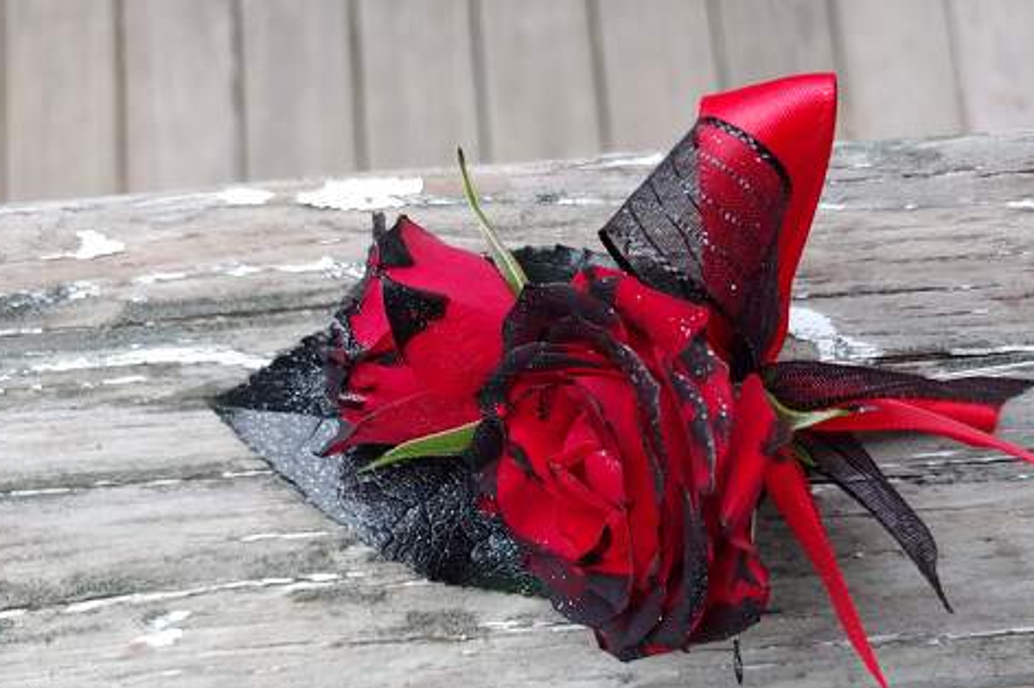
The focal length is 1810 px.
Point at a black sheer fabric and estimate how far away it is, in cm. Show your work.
Location: (877, 386)
Edge pixels: (765, 382), (1030, 386)
Apparent size = sqrt((1030 - 765)^2 + (386 - 382)^2) = 265 px
Real size ≈ 4.4 cm
Distance from the camera = focal length * real size / apparent size = 1810 * 4.4 / 265 = 30.1 cm
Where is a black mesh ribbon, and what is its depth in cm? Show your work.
Location: (875, 498)
Edge pixels: (813, 432), (951, 610)
Apparent size = sqrt((951 - 813)^2 + (610 - 432)^2) = 225 px
Real size ≈ 3.9 cm
Distance from the camera = focal length * real size / apparent size = 1810 * 3.9 / 225 = 31.4 cm
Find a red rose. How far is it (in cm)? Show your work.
Location: (627, 463)
Edge pixels: (570, 283), (688, 643)
Apparent size = sqrt((688 - 570)^2 + (643 - 283)^2) = 379 px
Real size ≈ 5.8 cm
Distance from the camera = focal length * real size / apparent size = 1810 * 5.8 / 379 = 27.7 cm
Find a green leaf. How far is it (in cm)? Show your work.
Location: (489, 235)
Edge pixels: (458, 152), (518, 294)
Apparent size = sqrt((518 - 458)^2 + (294 - 152)^2) = 154 px
Real size ≈ 2.6 cm
Distance from the camera = focal length * real size / apparent size = 1810 * 2.6 / 154 = 30.6 cm
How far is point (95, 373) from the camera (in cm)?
35.0
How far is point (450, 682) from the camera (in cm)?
34.0
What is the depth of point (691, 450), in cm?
26.8
